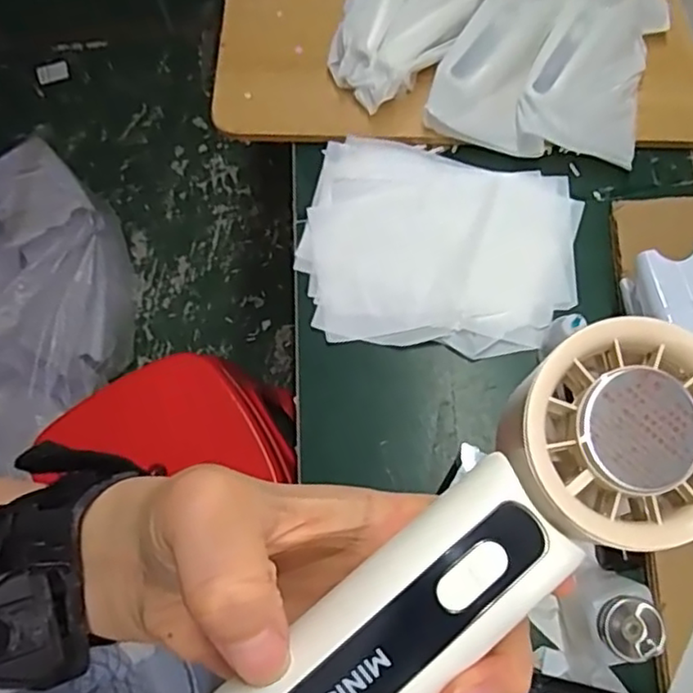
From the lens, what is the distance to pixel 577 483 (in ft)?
0.505

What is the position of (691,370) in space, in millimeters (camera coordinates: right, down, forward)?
(89, 6, 160)

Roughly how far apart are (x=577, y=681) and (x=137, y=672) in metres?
0.331

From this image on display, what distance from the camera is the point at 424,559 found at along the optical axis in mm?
158

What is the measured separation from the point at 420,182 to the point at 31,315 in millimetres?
897

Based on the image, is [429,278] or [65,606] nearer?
[65,606]

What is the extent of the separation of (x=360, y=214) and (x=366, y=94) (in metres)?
0.116

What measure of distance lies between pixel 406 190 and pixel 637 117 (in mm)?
244

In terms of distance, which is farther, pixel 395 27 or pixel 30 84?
pixel 30 84

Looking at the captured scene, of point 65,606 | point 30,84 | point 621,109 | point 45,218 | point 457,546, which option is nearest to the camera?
point 457,546

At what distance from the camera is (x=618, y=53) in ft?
2.043

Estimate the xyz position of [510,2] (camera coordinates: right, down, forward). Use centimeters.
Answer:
(16.1, -33.0, 64.1)

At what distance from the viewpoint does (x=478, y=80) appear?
0.646 meters

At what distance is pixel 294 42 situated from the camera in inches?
28.02

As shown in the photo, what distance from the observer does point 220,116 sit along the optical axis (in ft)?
2.256

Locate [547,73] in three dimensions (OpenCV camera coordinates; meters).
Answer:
(0.195, -0.261, 0.628)

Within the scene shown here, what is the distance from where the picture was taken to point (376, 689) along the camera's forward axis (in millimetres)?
150

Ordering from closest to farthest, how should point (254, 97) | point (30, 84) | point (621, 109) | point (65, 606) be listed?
point (65, 606) < point (621, 109) < point (254, 97) < point (30, 84)

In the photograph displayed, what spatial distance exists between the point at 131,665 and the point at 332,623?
14.47 inches

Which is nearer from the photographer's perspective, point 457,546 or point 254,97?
point 457,546

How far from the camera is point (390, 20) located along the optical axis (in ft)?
2.141

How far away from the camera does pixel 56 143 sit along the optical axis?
1.570 m

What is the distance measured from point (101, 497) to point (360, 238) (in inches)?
17.67
